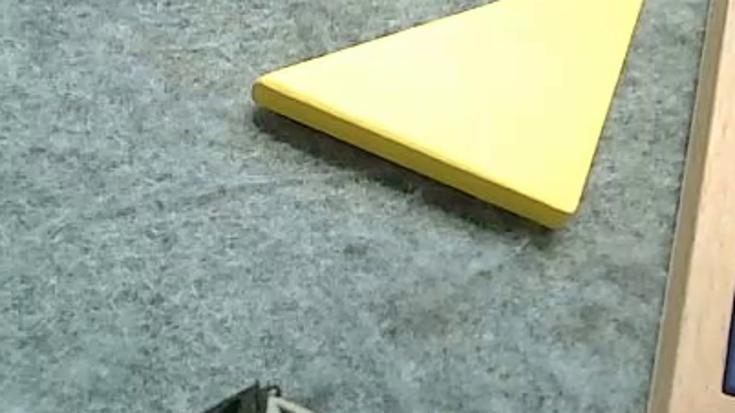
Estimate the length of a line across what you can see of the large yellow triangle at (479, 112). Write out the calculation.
True span: about 4.2 cm
Endpoints: (450, 17), (510, 210)
Span in pixels = sqrt((510 - 450)^2 + (210 - 17)^2) = 202 px
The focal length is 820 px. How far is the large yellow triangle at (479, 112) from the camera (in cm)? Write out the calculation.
Depth = focal length * true span / span in pixels = 820 * 4.2 / 202 = 17.0 cm
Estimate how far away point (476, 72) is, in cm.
16.7
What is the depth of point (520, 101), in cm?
16.6
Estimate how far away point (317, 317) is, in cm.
15.9
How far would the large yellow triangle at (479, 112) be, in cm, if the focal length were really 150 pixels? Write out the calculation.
Depth = focal length * true span / span in pixels = 150 * 4.2 / 202 = 3.1 cm
